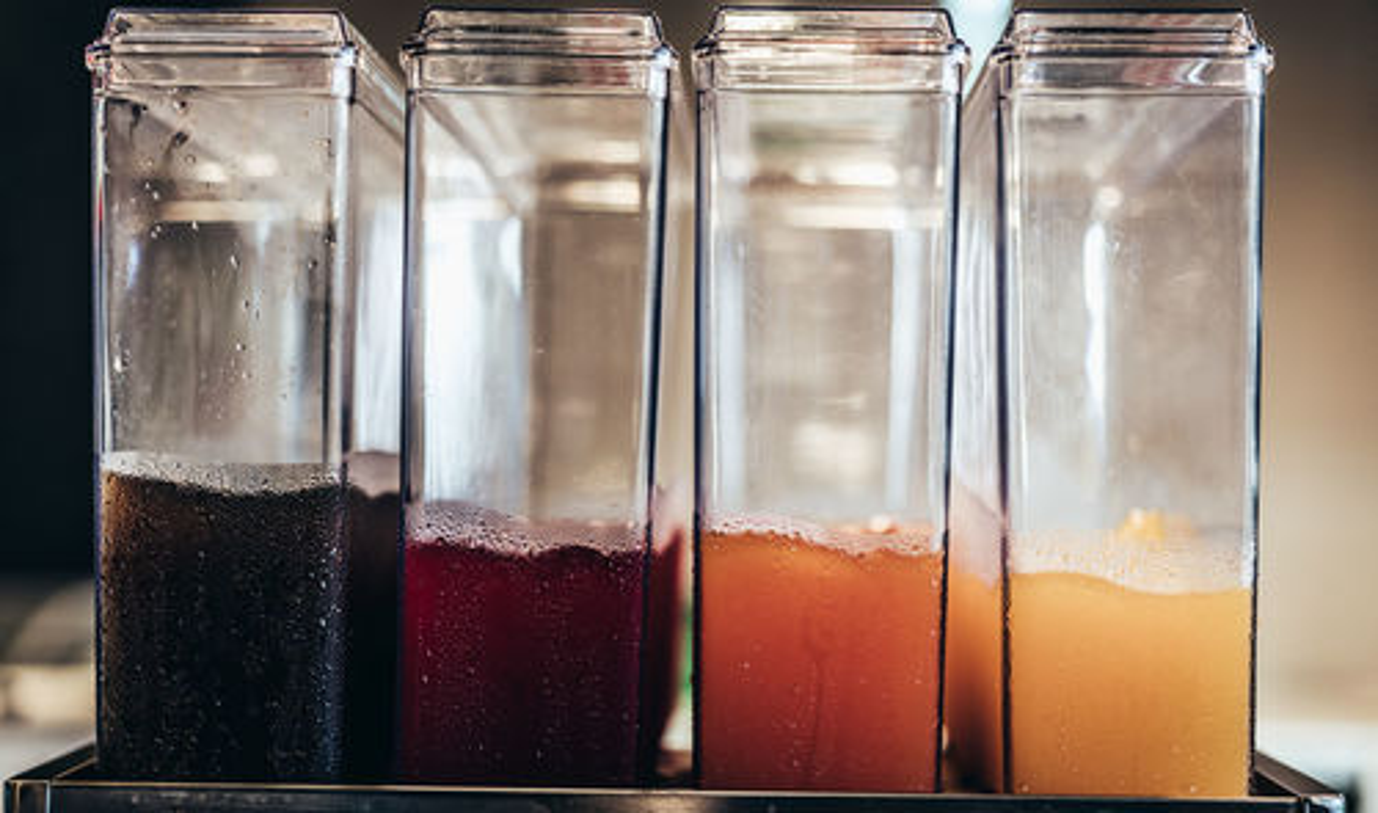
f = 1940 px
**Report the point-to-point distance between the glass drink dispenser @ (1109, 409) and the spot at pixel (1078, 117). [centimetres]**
11.9 cm.

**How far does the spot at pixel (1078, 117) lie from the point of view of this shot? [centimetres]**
78.8 cm.

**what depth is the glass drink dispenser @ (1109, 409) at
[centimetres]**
77.9 cm.

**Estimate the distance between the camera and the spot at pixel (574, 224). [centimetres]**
78.0 cm.

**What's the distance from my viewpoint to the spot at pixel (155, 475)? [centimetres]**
77.9 cm.

